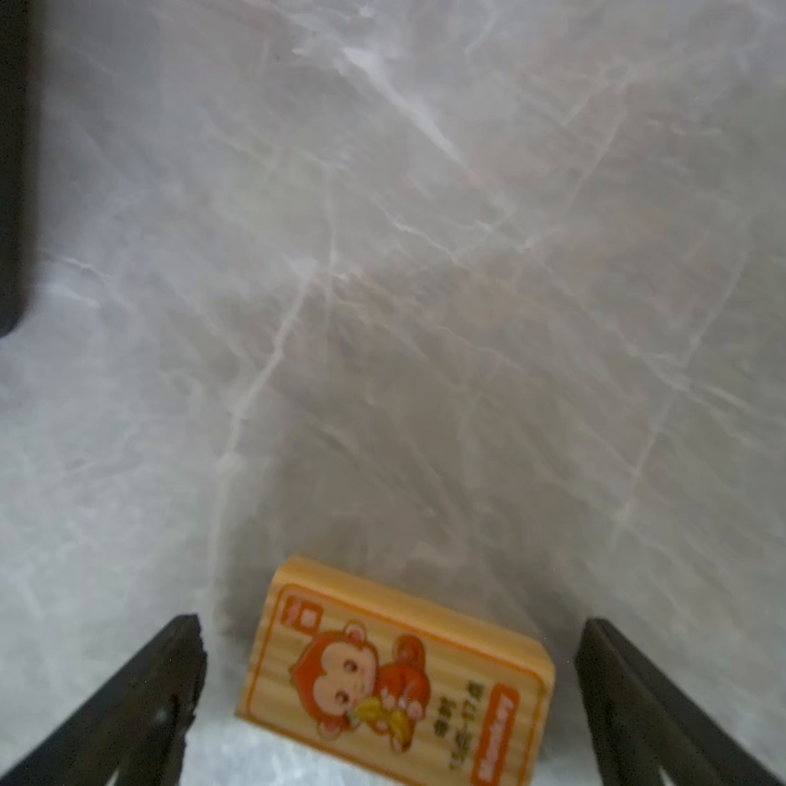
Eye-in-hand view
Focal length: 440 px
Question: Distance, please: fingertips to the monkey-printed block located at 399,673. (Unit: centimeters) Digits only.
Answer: 0.6

